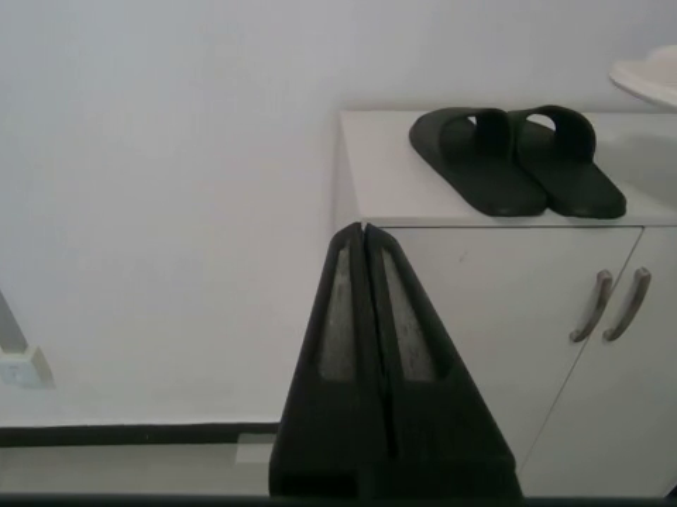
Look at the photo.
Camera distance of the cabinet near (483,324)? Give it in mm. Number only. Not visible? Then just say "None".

387

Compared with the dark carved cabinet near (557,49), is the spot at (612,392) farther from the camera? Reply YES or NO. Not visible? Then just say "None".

None

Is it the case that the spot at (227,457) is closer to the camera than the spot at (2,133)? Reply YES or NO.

NO

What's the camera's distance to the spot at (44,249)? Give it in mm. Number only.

590

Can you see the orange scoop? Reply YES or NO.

NO

